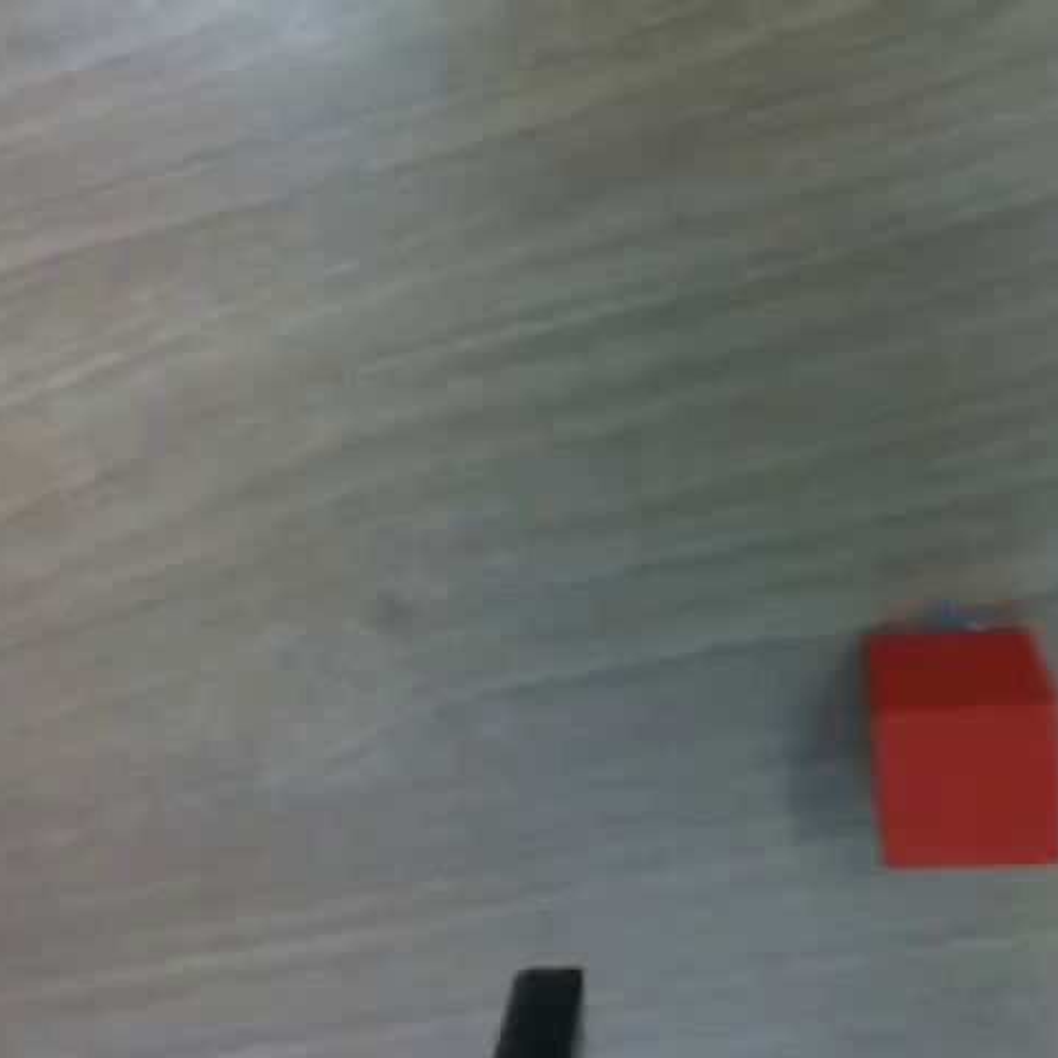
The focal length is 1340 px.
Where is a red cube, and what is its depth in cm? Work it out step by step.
Position in the image: (966, 717)
Edge pixels: (960, 634), (971, 865)
Size in pixels = √((971 - 960)² + (865 - 634)²) = 231 px
Actual size ≈ 3.4 cm
Depth = focal length · actual size / size in pixels = 1340 · 3.4 / 231 = 19.7 cm
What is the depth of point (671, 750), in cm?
21.8
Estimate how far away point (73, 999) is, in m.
0.25
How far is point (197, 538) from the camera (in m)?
0.21
